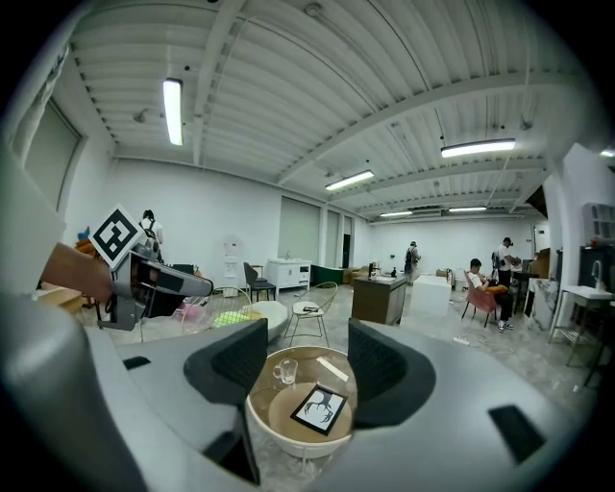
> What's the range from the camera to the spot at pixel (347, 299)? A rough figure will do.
approximately 305 centimeters
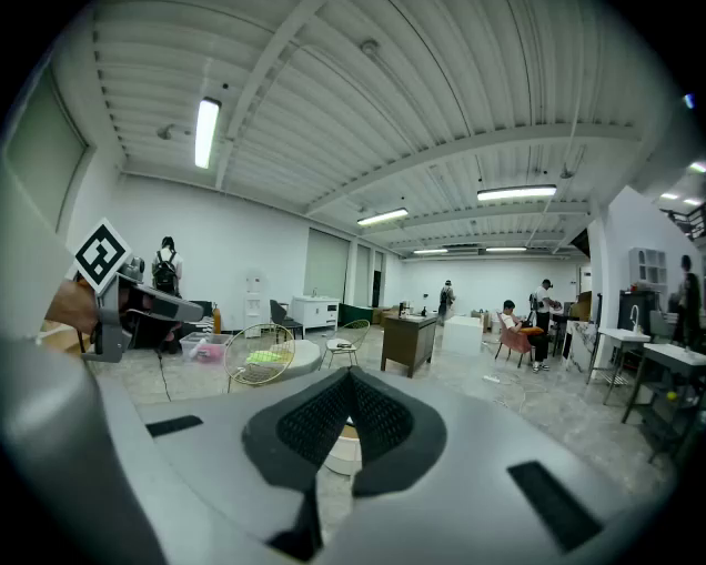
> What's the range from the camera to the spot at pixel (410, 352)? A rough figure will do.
approximately 179 centimeters
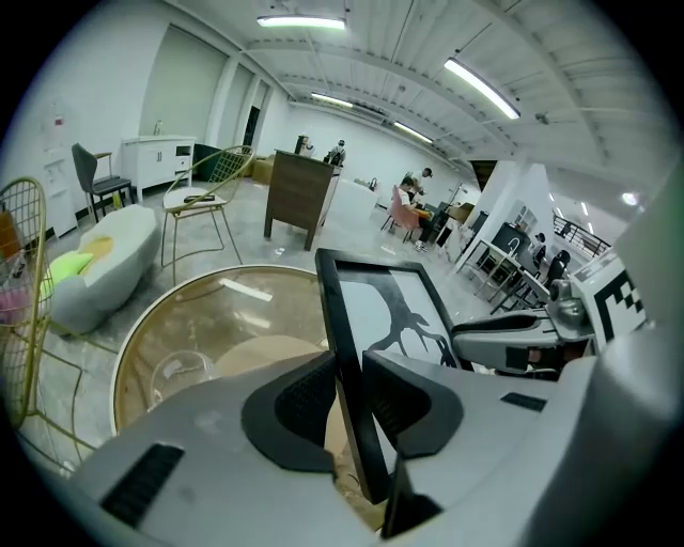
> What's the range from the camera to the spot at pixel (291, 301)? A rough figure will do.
approximately 46 centimeters
